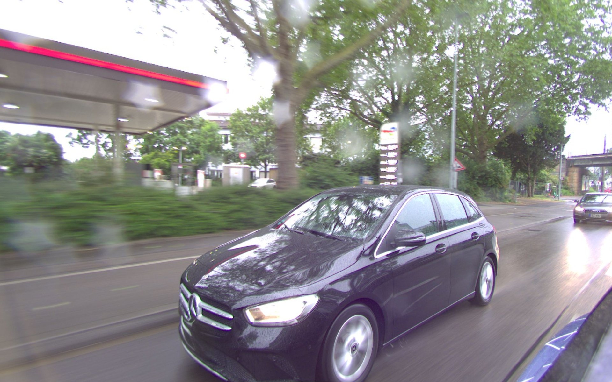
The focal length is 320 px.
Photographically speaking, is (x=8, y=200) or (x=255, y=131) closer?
(x=8, y=200)

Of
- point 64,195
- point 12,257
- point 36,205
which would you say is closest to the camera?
point 12,257

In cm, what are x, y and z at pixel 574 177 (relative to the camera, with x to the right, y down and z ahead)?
(4669, -169, 5424)

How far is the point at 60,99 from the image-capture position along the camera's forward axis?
16010mm

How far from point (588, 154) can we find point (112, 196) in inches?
2721

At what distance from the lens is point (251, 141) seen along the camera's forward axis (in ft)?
148

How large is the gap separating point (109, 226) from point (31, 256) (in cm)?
144

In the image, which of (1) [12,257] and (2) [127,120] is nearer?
(1) [12,257]

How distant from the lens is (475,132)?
1386 inches

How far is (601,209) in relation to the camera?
14.1 m

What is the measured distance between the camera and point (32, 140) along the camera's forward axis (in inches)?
1206

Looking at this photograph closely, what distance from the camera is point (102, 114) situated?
19894 millimetres

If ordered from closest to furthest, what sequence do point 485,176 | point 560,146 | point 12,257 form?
point 12,257, point 485,176, point 560,146

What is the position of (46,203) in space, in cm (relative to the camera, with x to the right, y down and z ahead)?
(-496, 30, 614)

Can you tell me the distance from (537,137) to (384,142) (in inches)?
1233

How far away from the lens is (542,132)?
115ft

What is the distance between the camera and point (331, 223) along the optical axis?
444 cm

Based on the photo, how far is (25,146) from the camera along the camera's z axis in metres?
30.7

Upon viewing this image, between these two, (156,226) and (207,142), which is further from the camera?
(207,142)

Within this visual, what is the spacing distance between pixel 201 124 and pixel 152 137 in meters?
7.27

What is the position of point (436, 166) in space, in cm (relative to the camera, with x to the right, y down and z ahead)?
(1281, -197, 3019)

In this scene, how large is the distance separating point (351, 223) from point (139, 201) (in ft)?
17.9

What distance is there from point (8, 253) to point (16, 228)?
1.65 ft
